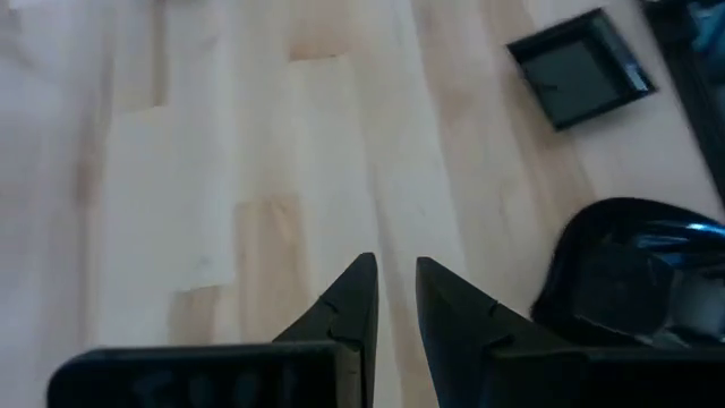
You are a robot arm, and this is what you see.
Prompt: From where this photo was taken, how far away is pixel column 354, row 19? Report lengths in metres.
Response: 0.251 m

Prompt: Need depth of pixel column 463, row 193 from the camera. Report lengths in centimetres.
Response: 21.4 cm

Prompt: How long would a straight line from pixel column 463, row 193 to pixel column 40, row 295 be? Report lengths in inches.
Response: 10.6 in

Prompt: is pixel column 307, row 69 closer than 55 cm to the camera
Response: yes

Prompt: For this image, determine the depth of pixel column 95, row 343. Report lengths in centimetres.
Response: 21.7 cm

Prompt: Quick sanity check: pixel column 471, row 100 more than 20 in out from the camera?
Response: no

